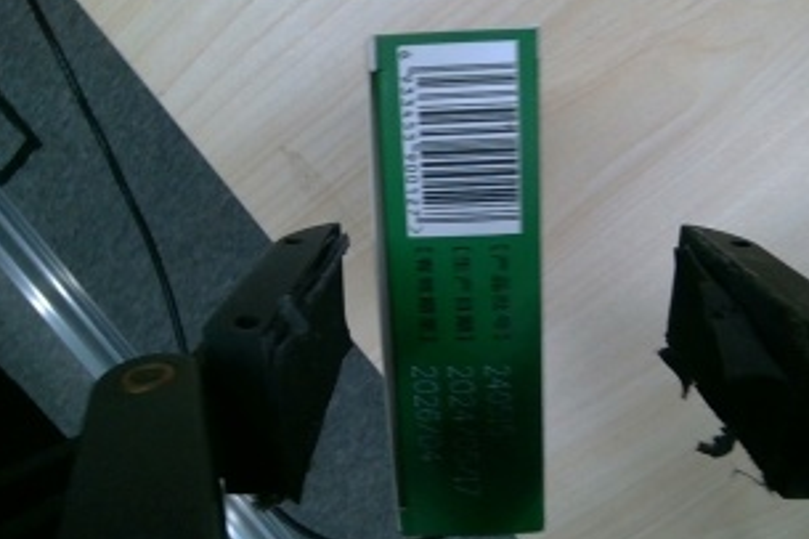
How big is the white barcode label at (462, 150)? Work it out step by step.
Actual size ≈ 3.1 cm
Edges: (457, 43), (466, 234)
Size in the image = √((466 - 457)² + (234 - 43)²) = 191 px
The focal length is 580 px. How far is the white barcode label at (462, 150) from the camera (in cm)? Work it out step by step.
Distance from the camera = focal length × actual size / size in the image = 580 × 3.1 / 191 = 9.4 cm
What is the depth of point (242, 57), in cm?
23.7
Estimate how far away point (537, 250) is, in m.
0.097
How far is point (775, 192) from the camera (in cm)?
22.7
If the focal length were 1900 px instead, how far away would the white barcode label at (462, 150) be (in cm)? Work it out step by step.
Distance from the camera = focal length × actual size / size in the image = 1900 × 3.1 / 191 = 30.8 cm
